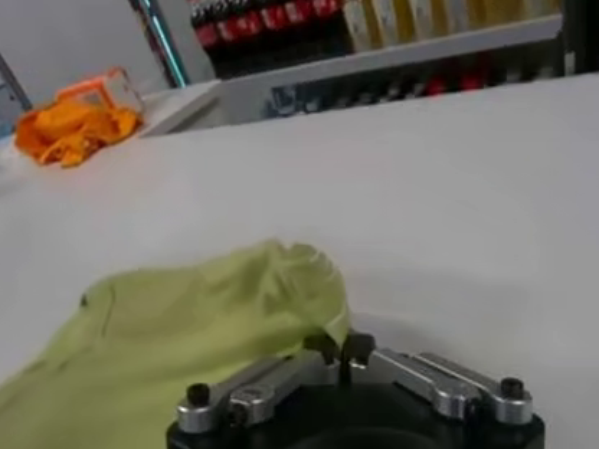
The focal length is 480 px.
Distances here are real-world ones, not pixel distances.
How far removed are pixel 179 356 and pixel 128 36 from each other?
2144 mm

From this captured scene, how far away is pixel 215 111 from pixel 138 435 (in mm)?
854

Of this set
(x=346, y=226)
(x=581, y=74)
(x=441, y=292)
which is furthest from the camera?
(x=581, y=74)

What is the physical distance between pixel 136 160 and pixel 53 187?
0.474 feet

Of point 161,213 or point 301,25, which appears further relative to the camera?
point 301,25

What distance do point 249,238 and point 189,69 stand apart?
1877 mm

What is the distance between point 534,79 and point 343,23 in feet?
1.449

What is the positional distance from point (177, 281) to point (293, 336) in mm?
114

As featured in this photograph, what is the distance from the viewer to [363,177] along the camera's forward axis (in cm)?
43.4

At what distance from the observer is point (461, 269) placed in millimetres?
293

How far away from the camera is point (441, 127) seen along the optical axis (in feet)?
1.519

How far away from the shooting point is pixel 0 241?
2.040ft

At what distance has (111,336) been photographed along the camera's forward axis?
1.059 feet

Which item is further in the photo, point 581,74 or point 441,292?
point 581,74

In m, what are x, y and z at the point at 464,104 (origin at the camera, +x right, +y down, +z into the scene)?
(0.171, -0.124, 0.488)

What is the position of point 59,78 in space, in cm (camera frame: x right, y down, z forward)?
(-119.6, -72.8, 247.3)

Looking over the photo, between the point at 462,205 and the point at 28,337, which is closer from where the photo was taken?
the point at 462,205

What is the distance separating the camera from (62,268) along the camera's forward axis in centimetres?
49.3

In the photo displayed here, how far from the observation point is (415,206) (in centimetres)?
36.8

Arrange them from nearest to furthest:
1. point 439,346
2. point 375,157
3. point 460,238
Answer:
point 439,346 → point 460,238 → point 375,157

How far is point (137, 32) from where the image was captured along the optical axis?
81.81 inches

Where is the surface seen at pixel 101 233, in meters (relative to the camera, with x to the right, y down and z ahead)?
(-0.215, 0.011, 0.533)

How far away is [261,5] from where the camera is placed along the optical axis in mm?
1135
